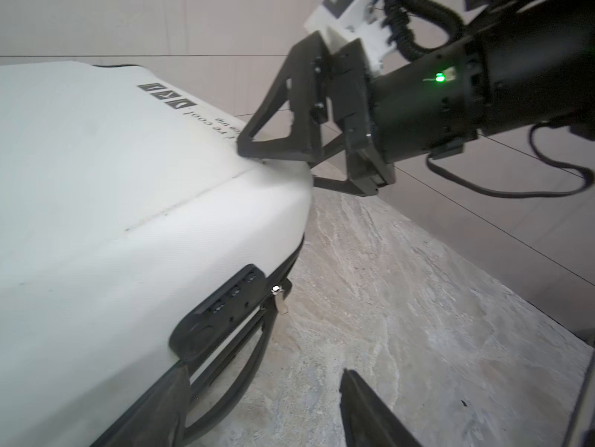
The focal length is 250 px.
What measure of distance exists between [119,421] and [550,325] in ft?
2.004

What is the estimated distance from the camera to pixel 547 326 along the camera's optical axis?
18.07 inches

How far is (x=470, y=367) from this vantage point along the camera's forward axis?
1.206 ft

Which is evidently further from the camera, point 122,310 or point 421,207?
point 421,207

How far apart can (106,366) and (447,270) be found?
537 mm

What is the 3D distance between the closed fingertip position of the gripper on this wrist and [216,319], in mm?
76

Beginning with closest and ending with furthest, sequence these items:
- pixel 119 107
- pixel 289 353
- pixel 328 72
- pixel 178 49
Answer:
pixel 328 72
pixel 119 107
pixel 289 353
pixel 178 49

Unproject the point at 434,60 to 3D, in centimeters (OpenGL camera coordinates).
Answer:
(8.1, 9.2, -17.0)

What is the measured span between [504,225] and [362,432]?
60.6cm

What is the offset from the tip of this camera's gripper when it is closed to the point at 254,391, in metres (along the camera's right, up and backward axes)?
(-0.036, -0.123, -0.182)

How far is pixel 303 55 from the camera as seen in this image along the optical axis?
0.171 metres

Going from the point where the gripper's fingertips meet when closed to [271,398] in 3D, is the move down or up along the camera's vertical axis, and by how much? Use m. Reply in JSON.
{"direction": "down", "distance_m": 0.129}

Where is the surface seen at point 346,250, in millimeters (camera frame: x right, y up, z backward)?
(87, -48, -481)

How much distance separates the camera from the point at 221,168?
0.184m

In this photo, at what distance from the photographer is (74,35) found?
37.8cm

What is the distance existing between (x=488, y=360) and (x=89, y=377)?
1.540 ft

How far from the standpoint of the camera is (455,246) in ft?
2.015

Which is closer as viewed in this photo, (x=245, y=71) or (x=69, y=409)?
(x=69, y=409)

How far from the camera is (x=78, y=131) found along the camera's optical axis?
17.4cm

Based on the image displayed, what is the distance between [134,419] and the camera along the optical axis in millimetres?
59

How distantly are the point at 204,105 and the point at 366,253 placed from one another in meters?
0.361

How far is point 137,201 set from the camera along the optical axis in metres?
0.138

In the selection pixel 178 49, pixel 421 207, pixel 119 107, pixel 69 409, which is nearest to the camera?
pixel 69 409

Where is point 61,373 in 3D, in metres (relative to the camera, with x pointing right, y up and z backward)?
(-0.103, -0.061, -0.093)

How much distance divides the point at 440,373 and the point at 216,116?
0.404 meters

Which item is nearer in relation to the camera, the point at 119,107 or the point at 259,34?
the point at 119,107

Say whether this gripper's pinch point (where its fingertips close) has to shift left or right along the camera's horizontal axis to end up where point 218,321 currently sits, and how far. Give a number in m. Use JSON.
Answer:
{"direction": "left", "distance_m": 0.039}
